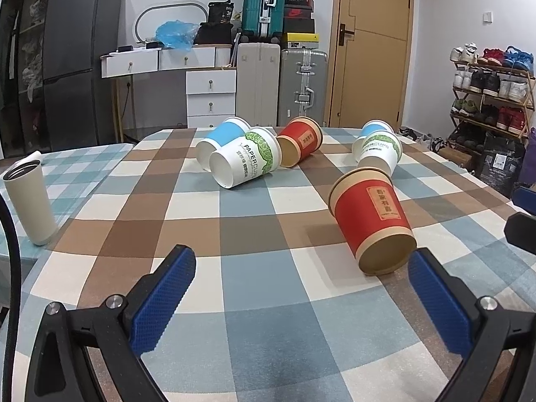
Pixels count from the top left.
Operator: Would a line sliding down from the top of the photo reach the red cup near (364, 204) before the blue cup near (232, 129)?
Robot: No
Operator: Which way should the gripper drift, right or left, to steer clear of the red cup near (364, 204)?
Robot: Left
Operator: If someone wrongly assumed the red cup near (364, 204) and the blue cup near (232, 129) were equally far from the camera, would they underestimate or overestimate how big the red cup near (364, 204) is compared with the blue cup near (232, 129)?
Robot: Overestimate
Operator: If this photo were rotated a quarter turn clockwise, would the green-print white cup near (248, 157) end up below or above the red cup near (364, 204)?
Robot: Above
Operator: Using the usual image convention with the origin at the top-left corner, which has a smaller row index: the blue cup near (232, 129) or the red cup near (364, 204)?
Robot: The blue cup
